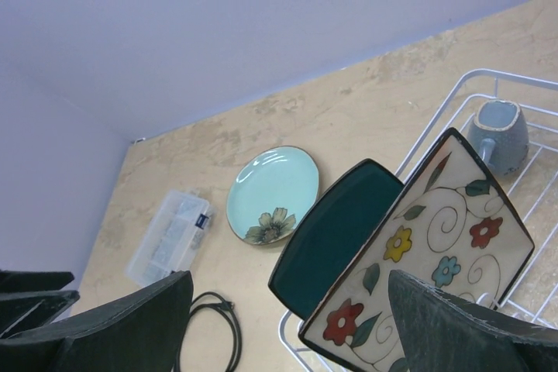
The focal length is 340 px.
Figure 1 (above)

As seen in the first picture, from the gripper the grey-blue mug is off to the right.
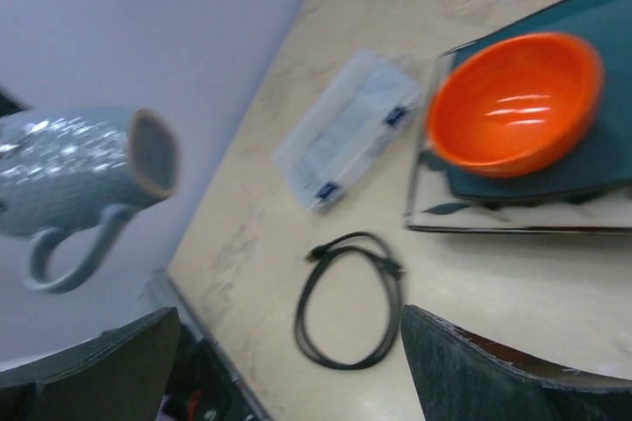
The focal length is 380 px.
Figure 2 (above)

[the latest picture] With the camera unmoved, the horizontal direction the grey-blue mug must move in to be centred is right.
